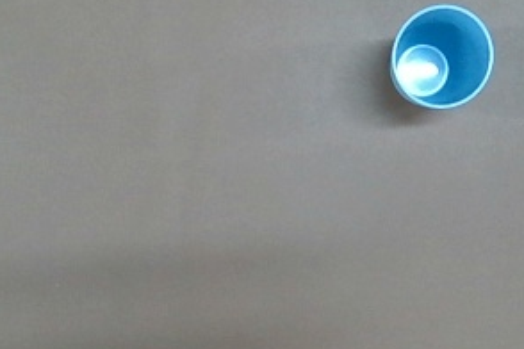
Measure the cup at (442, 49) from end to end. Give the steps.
Actual span ~ 8.8 cm
Edge pixels: (442, 4), (442, 107)
Span in pixels = 107 - 4 = 103 px
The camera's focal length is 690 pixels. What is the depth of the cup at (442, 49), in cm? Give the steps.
Depth = focal length * actual span / span in pixels = 690 * 8.8 / 103 = 59.0 cm
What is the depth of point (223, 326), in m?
0.680
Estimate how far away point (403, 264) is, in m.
0.665
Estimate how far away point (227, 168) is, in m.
0.659
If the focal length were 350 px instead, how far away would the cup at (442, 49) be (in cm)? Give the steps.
Depth = focal length * actual span / span in pixels = 350 * 8.8 / 103 = 29.9 cm
